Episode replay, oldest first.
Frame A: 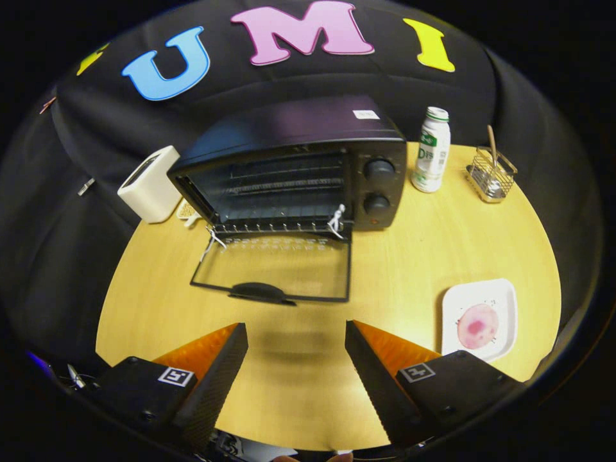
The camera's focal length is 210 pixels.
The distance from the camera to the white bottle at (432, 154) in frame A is 32 cm.
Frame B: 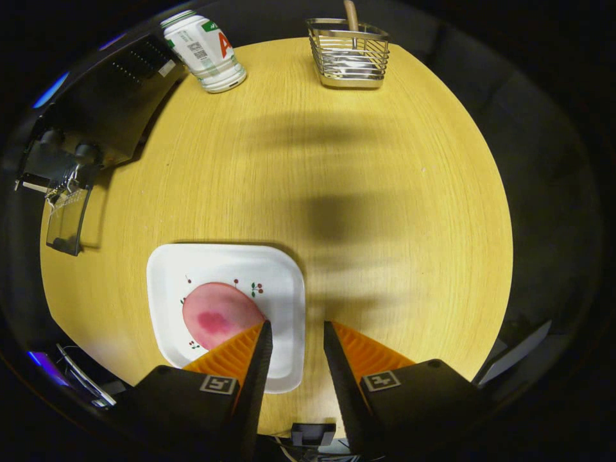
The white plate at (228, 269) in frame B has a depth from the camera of 17 cm.
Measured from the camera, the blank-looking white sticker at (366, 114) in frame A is 25 cm away.
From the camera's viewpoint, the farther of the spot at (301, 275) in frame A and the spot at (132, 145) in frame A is the spot at (132, 145) in frame A.
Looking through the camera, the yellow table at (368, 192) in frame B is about 17 cm away.
